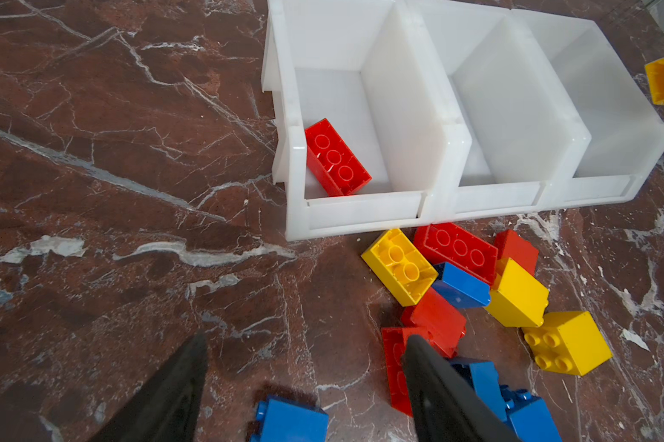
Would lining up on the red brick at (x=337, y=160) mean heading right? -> yes
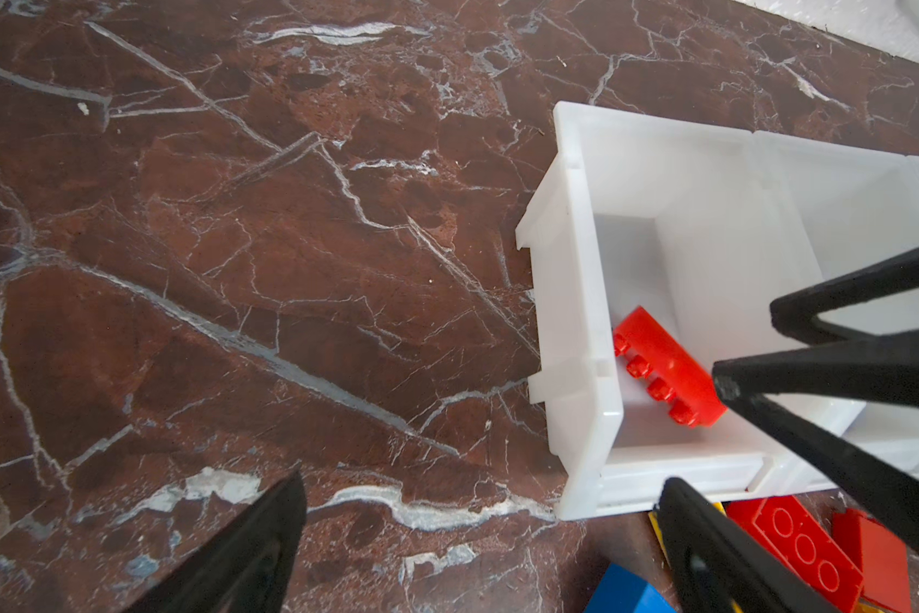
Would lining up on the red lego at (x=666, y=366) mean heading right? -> yes
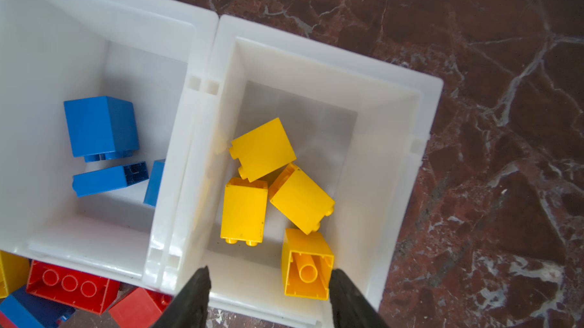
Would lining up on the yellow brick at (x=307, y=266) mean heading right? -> yes
